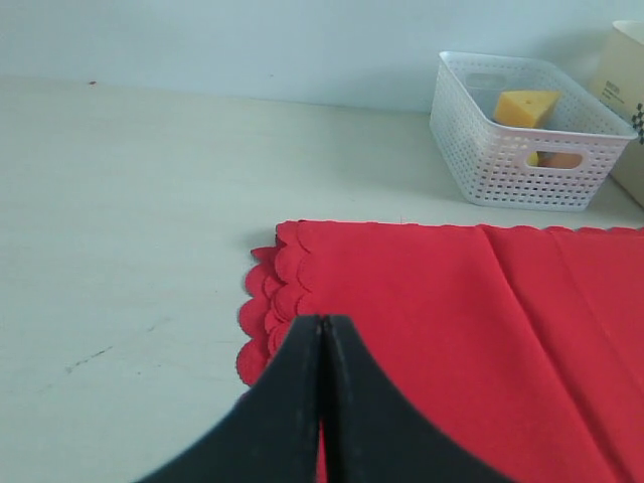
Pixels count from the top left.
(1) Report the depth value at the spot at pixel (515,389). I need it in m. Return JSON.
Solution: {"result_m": 0.313}
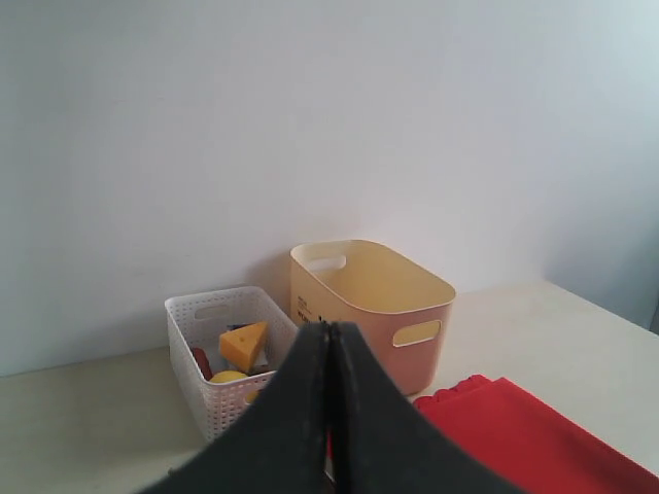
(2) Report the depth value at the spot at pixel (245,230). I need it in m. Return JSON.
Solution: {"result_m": 0.753}
